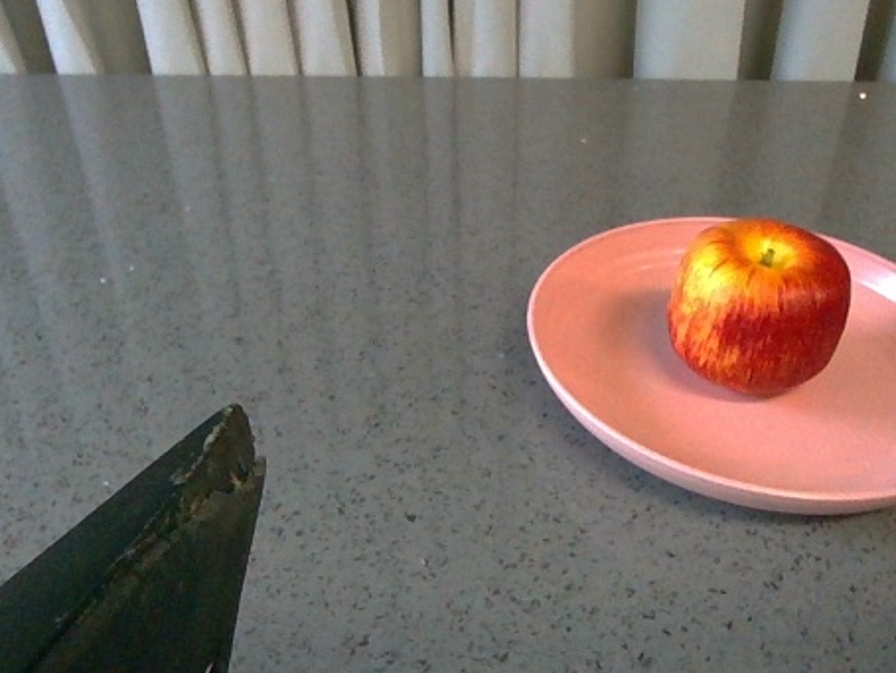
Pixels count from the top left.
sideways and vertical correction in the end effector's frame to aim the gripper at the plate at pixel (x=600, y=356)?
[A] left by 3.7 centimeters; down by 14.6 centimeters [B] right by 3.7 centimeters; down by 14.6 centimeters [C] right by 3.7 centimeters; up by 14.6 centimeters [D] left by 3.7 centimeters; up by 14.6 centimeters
B
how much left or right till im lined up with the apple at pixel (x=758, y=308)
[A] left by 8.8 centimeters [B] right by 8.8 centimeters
B
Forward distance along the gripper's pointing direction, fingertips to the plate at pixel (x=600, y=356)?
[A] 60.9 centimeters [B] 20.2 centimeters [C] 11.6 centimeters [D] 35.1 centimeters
B
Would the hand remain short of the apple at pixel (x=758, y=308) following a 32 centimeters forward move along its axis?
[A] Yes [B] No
B
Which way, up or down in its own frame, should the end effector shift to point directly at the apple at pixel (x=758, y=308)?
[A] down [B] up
A
